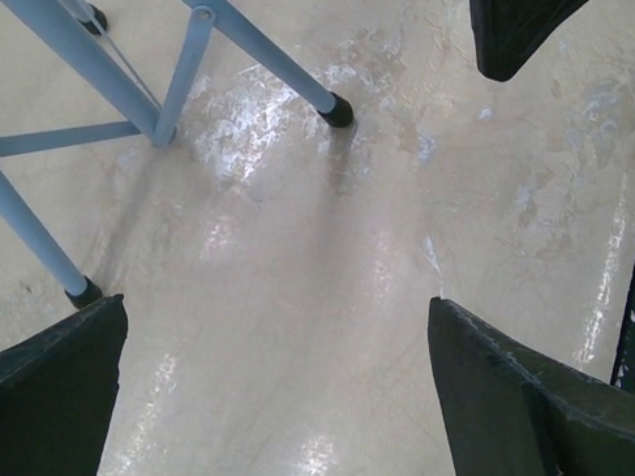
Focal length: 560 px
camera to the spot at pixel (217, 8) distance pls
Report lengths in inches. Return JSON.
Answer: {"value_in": 9.9}
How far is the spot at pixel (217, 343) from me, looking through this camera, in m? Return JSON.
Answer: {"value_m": 0.366}
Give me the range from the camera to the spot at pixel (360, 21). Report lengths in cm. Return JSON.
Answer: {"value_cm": 40.4}
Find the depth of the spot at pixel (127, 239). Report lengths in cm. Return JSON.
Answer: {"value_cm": 39.0}
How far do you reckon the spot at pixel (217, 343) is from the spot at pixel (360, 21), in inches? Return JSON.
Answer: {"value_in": 9.8}
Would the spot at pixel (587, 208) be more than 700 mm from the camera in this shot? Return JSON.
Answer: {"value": false}
